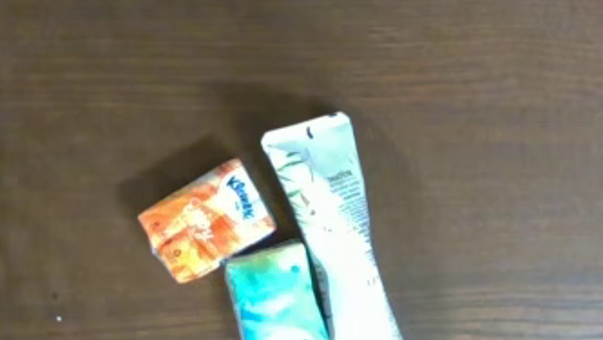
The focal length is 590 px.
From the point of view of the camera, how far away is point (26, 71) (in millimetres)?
382

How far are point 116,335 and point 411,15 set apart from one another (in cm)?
29.5

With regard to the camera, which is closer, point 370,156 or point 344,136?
point 344,136

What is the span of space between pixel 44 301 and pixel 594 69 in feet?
1.342

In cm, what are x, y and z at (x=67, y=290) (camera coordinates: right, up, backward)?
(-15.7, -8.1, -37.8)

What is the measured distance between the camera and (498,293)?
1.357 ft

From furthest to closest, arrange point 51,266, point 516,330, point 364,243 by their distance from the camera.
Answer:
point 516,330 → point 51,266 → point 364,243

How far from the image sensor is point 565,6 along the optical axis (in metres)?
0.428

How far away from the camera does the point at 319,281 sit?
0.367 meters

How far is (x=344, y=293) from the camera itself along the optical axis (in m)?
0.352

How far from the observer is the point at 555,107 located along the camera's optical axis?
0.424 metres

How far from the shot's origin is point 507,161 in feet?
1.373

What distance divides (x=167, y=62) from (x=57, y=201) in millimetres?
119

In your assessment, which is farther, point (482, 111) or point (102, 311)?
point (482, 111)

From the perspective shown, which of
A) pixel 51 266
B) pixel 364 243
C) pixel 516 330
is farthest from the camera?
pixel 516 330

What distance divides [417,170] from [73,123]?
0.234 m

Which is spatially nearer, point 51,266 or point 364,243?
point 364,243

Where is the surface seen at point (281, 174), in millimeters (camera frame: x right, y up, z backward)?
(-13, -3, -349)

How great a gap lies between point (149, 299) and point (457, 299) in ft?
0.691

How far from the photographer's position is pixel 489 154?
16.42 inches

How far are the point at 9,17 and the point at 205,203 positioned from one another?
0.182m

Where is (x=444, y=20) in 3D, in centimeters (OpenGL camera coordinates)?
(9.6, 10.1, -41.7)

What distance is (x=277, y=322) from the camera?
1.193 feet
